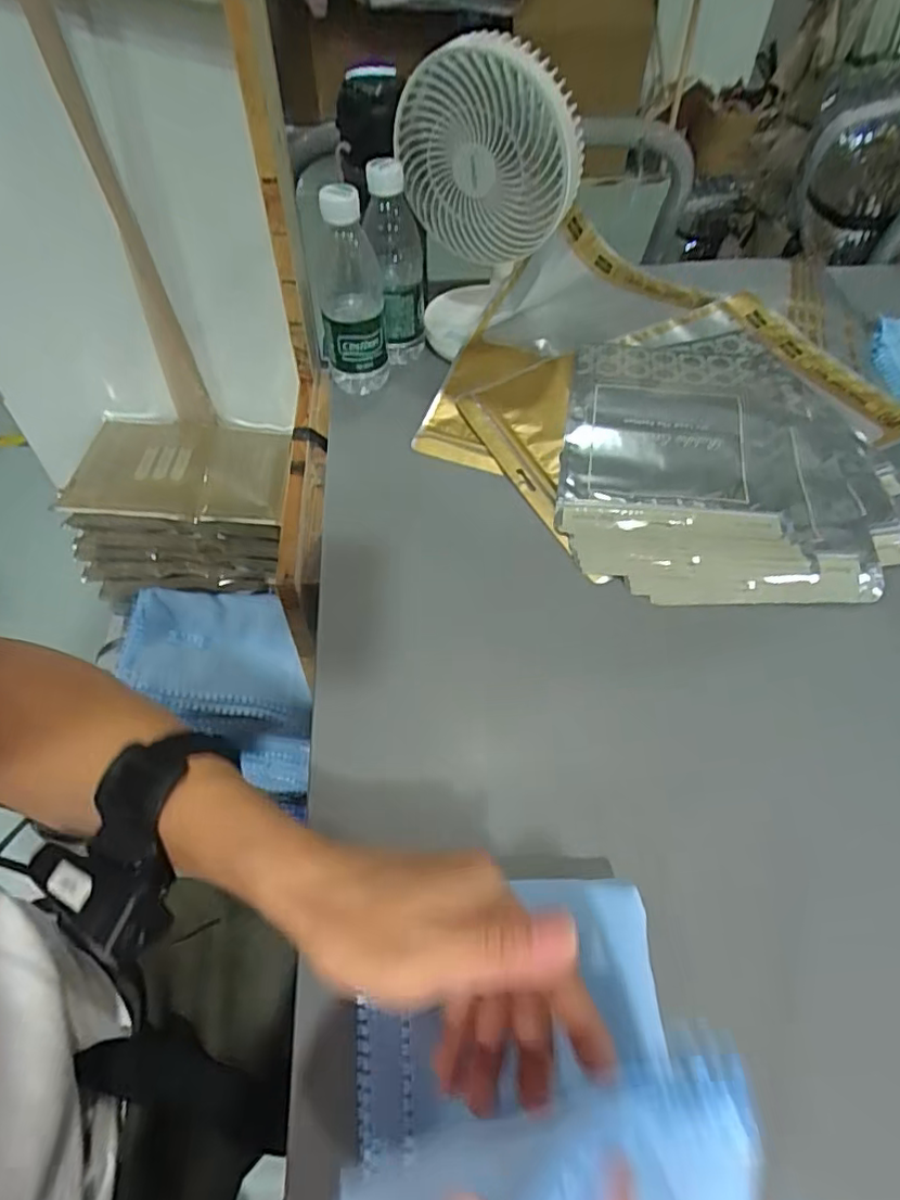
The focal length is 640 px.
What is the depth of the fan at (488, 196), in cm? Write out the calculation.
Edges: (426, 55), (474, 329)
Real size ≈ 25.8 cm
Size in pixels = √((474 - 426)² + (329 - 55)²) = 278 px
Distance = focal length · real size / size in pixels = 640 · 25.8 / 278 = 59.4 cm
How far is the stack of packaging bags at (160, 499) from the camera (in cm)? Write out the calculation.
Edges: (57, 504), (283, 504)
Real size ≈ 24.8 cm
Size in pixels = 283 - 57 = 226 px
Distance = focal length · real size / size in pixels = 640 · 24.8 / 226 = 70.2 cm
